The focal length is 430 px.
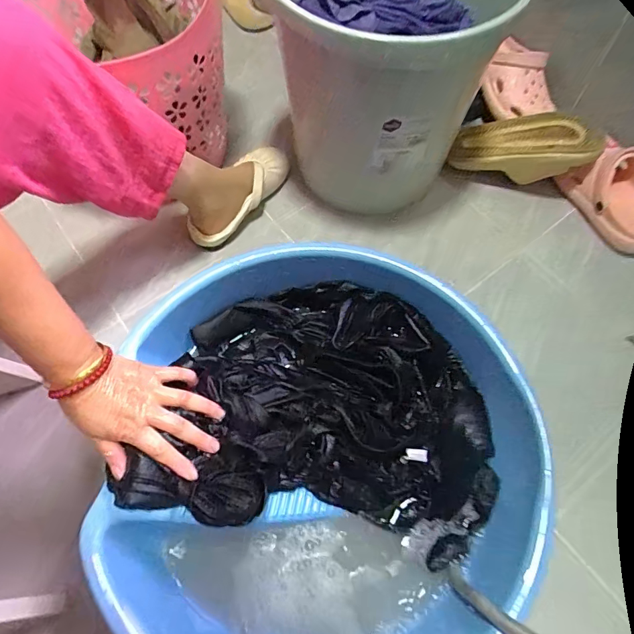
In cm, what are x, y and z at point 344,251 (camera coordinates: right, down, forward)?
(3.5, -8.3, 55.1)

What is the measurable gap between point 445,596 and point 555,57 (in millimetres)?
939

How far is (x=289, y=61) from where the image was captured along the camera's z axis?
0.581m

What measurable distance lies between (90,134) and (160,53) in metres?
0.233

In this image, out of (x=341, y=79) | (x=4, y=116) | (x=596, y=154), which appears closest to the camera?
(x=4, y=116)

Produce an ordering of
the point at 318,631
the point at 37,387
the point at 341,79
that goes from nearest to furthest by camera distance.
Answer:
the point at 318,631 → the point at 341,79 → the point at 37,387

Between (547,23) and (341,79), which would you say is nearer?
(341,79)

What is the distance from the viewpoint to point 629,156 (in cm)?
76.0

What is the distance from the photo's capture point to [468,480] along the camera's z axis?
517mm

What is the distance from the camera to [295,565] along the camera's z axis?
0.490m

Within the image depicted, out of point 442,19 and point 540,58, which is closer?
point 442,19

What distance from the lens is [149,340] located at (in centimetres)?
62.4

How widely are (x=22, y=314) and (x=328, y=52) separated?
0.416 metres

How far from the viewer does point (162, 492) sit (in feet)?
1.347

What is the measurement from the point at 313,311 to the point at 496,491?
315mm

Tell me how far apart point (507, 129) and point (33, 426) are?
94.2 centimetres

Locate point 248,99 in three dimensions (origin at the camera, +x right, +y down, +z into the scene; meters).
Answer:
(-0.168, -0.538, 1.072)

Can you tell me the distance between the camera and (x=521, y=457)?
20.09 inches

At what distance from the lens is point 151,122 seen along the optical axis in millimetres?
510

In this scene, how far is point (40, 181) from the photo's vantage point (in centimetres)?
45.8

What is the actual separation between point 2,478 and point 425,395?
60.0 centimetres

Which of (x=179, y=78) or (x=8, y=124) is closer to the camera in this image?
(x=8, y=124)

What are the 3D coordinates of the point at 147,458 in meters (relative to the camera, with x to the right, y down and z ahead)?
(-0.162, 0.136, 0.416)
